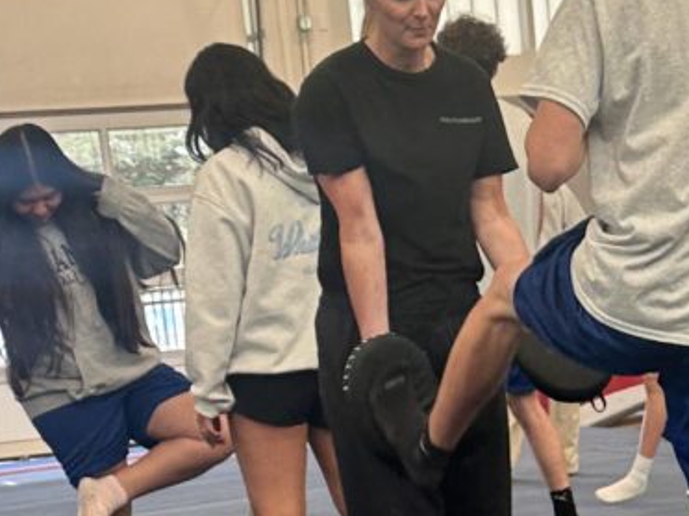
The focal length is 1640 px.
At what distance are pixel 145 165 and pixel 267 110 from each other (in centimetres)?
723

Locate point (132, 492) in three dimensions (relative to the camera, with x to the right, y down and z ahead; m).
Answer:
(-0.45, 0.50, 3.49)

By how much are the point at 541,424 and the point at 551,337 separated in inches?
104

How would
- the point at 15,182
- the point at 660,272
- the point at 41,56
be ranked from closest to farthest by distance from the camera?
the point at 660,272, the point at 15,182, the point at 41,56

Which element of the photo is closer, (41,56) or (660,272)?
(660,272)

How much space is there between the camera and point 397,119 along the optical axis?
2638 mm

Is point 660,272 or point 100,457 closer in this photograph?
point 660,272

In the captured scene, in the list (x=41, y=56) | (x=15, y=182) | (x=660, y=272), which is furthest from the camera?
(x=41, y=56)

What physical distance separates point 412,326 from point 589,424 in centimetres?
551

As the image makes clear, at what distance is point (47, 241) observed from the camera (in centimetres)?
354

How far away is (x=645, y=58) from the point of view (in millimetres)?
2117

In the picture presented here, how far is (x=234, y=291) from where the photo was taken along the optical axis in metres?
3.03

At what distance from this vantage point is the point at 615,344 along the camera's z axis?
7.10ft

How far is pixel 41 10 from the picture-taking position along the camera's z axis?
32.7ft

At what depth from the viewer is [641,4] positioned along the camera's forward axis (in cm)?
212

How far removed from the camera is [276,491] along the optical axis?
304cm

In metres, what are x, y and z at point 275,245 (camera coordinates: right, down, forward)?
(-0.13, -0.02, 3.06)

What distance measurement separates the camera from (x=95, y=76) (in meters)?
10.0

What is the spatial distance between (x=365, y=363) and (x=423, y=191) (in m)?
0.34

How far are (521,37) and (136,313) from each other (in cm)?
779

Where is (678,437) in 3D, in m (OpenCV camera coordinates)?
(0.46, 0.24, 2.22)

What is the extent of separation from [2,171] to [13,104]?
6.60 metres
